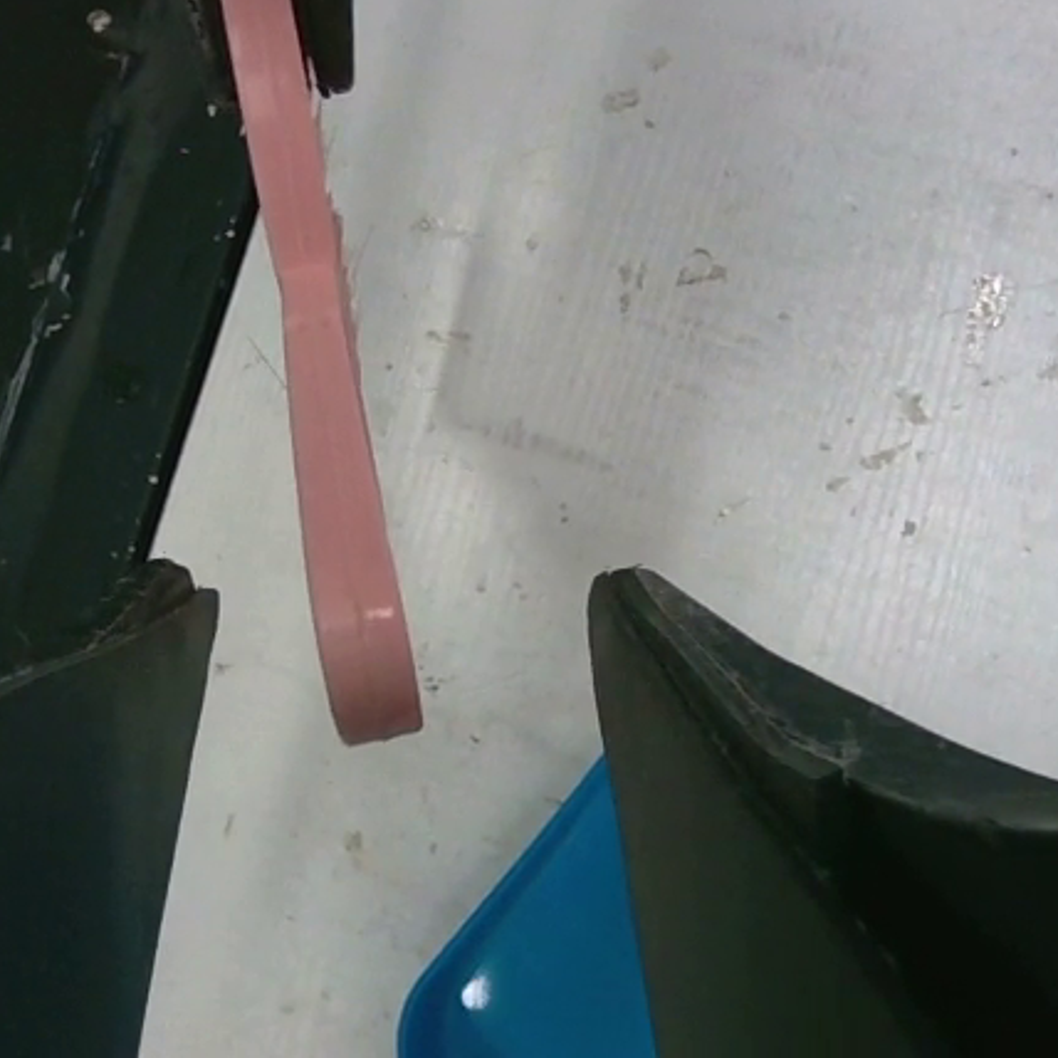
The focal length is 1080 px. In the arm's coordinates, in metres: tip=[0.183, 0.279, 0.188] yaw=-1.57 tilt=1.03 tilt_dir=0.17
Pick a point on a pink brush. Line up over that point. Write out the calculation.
Pink brush: at (354, 587)
Going straight down, the gripper lands at: (566, 604)
Gap right in the picture ~ 0.012 m (as if seen from straight overhead; perspective puts the point's pixel left of the landing spot)
Gap up in the picture ~ -0.001 m
Picture right, in the arm's axes = (cos(yaw), sin(yaw)) = (cos(-1.57), sin(-1.57)) = (0.001, -1.000)
Picture up, in the arm's axes = (-sin(yaw), cos(yaw)) = (1.000, 0.001)
Move = gap right * picture right + gap up * picture up = 0.012 * (0.001, -1.000) + (-0.001) * (1.000, 0.001) = (-0.001, -0.012) m
New position = tip + move = (0.183, 0.279) + (-0.001, -0.012) = (0.182, 0.267) m
Distance to move = sqrt((-0.001)**2 + (-0.012)**2) = 0.012 m
Already lined up (within 0.02 m)? 0.012 < 0.02, so yes
